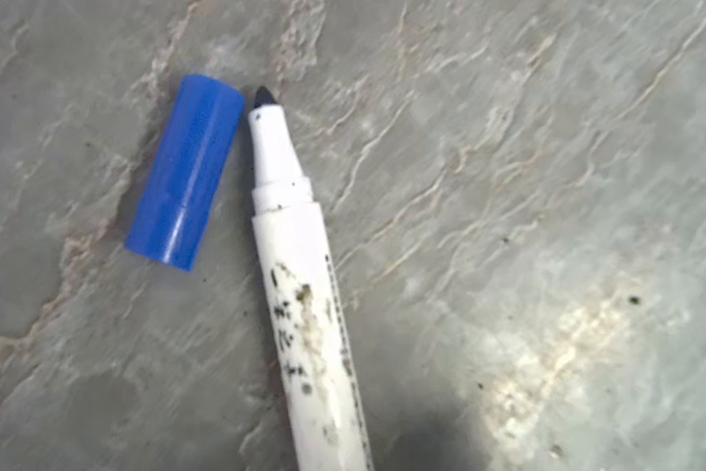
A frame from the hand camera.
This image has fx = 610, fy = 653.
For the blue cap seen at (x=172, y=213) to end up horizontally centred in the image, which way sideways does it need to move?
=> Right
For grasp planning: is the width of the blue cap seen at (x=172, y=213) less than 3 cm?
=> Yes
